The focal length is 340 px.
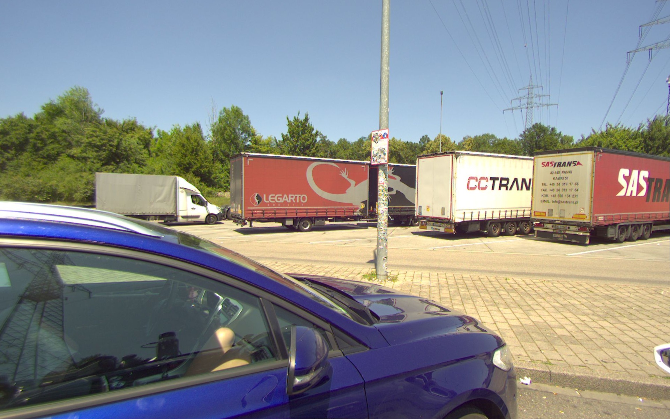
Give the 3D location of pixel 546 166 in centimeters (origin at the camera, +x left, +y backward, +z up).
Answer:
(-955, -1567, 201)

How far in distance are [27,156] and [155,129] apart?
13103mm

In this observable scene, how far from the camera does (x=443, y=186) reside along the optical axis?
16209 mm

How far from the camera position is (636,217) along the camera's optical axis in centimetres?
1673

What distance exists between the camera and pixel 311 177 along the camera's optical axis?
1925 cm

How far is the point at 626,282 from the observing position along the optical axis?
20.7ft

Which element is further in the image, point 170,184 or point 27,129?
point 27,129

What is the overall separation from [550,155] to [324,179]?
11.2 m

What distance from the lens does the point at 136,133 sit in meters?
43.4

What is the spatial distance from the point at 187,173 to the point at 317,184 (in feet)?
61.8

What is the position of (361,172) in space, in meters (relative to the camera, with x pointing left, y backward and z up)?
(-1.47, -20.88, 2.29)

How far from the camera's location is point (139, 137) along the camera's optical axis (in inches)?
1721

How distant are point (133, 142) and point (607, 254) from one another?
44395 mm

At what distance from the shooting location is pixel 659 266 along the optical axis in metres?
9.26

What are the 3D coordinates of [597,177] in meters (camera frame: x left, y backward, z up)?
(-11.01, -14.52, 1.39)

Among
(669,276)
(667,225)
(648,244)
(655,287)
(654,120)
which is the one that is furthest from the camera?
(654,120)

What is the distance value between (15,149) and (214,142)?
2058cm

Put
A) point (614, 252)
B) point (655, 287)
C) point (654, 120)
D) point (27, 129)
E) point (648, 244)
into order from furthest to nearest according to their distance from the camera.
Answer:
point (27, 129), point (654, 120), point (648, 244), point (614, 252), point (655, 287)

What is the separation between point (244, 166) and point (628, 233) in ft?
62.0

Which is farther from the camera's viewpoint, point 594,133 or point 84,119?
point 84,119

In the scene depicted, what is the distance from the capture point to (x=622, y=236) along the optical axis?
16.6 metres

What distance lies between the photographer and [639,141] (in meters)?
36.1

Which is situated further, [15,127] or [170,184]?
[15,127]
